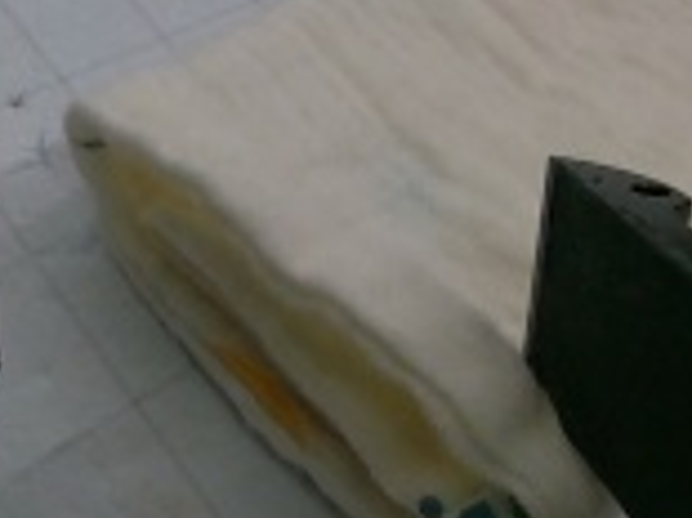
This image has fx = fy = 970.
Q: Camera-to-point <37, 238> range? Tell me briefly.
A: That's 12.6 centimetres.
Q: Point <346, 69> is how far from the camera? Tell me briefly.
A: That's 13.8 centimetres.
Q: Tell me the distance from the viewpoint to point <662, 176>. Tell me briefly.
A: Roughly 13.4 centimetres.
Q: How far into the scene is point <560, 346>, counting from the camera? Tell me briefly.
A: It's 9.5 centimetres away.
Q: ok so point <216, 350> and point <587, 252>, which one is further away from the camera in this shot
Tell me briefly.
A: Point <216, 350> is more distant.
Q: Find the distance between point <265, 136> and the camera. Tell me briefly.
A: Close to 12.4 centimetres.
Q: I'd like to know the distance between point <662, 176> and point <265, 136>. Tell me briefly.
A: Around 5.2 centimetres.
